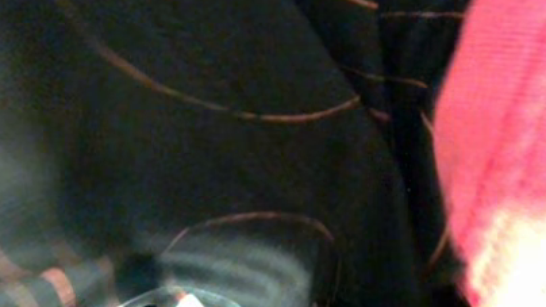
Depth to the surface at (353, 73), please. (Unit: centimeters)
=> approx. 7.6 cm
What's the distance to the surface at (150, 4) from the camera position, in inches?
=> approx. 2.7 in
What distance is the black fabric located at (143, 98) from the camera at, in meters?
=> approx. 0.076 m
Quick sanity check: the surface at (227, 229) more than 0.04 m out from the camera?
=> yes
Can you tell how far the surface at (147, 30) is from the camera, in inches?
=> approx. 2.8 in
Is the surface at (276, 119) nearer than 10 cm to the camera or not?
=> yes
